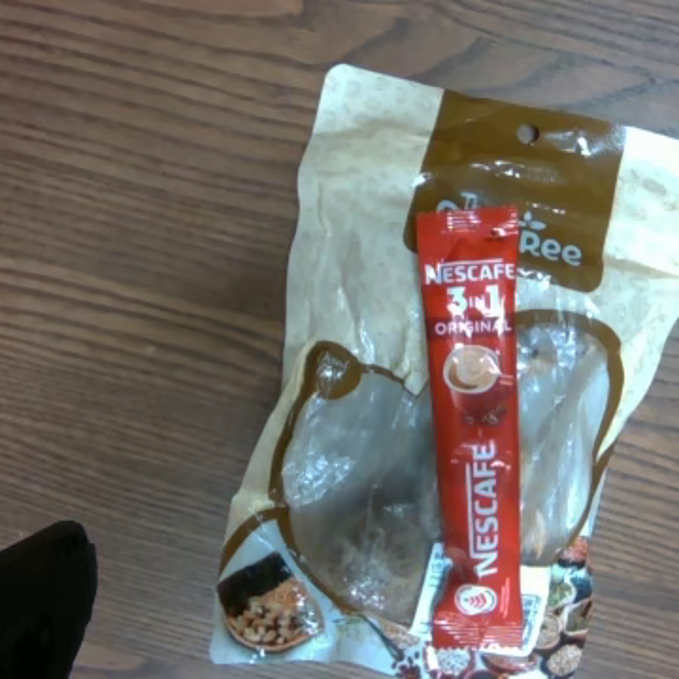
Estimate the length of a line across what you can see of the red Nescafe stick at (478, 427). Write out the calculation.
True size ≈ 2.7 cm
Opposite edges: (436, 428), (517, 427)
Size in the image = sqrt((517 - 436)^2 + (428 - 427)^2) = 81 px
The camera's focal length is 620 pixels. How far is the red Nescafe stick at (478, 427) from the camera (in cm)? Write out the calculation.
Distance = focal length * true size / size in the image = 620 * 2.7 / 81 = 20.7 cm
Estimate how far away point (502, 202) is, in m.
0.210
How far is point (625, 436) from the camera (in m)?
0.243
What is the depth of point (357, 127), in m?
0.222
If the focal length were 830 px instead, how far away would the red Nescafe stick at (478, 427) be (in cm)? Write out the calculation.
Distance = focal length * true size / size in the image = 830 * 2.7 / 81 = 27.7 cm
